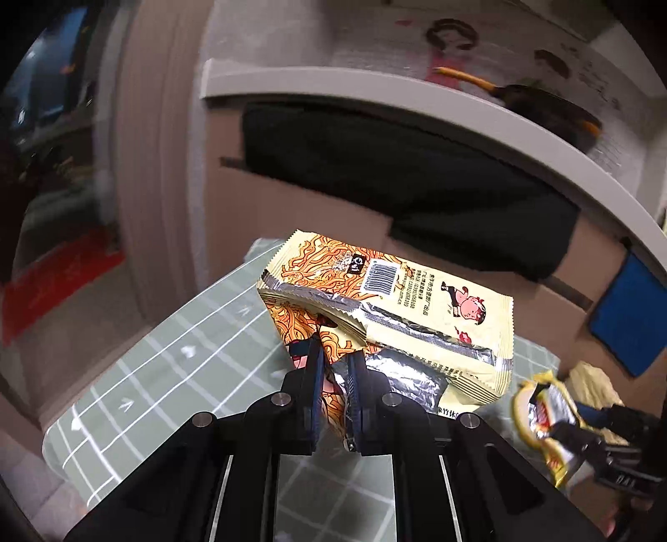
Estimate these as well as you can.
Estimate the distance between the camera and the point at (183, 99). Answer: 0.394 m
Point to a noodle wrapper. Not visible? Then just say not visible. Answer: (387, 309)
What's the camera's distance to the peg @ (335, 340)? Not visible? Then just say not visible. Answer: not visible
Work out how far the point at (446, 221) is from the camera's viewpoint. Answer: 0.373 m
